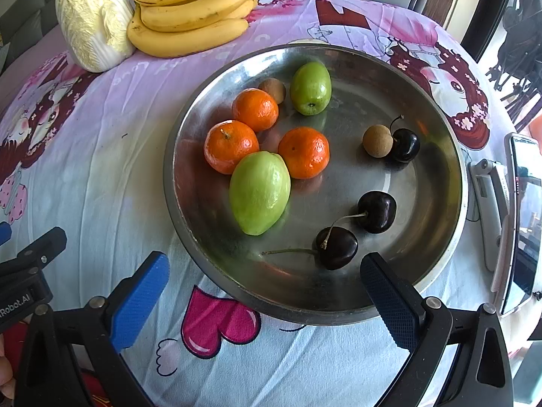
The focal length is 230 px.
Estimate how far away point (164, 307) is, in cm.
13.4
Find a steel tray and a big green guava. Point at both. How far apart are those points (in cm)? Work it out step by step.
Steel tray: pixel (333, 52), depth ≈ 18.9 cm
Big green guava: pixel (260, 193), depth ≈ 13.4 cm
Gap across the image ≈ 15.0 cm
Depth gap = 18.9 - 13.4 = 5.5 cm
Distance = sqrt(gap across the image^2 + depth gap^2) = sqrt(15.0^2 + 5.5^2) = 16.0 cm
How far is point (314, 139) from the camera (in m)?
0.15
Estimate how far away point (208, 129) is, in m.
0.18
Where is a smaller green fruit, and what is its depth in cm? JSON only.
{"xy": [310, 89], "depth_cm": 17.0}
